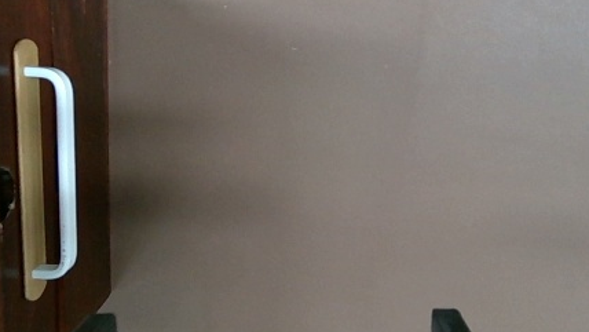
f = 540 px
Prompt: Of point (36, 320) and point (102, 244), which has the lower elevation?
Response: point (102, 244)

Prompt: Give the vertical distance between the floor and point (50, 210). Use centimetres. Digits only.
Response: 12.3

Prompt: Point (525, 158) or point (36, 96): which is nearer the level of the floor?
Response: point (525, 158)

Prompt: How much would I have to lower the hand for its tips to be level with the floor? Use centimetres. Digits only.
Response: 39.1

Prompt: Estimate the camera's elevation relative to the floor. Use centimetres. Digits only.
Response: 54.2

